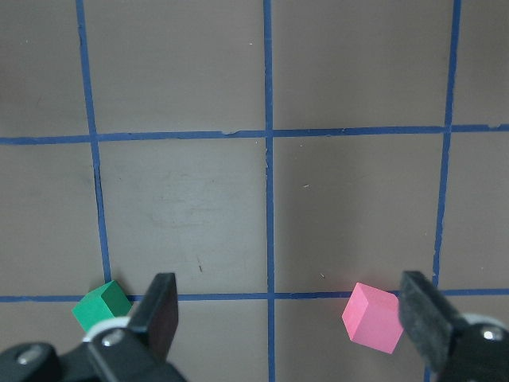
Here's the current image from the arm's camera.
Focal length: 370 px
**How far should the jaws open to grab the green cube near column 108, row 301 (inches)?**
around 1.8 in

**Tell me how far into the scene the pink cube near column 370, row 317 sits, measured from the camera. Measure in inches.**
around 19.0 in

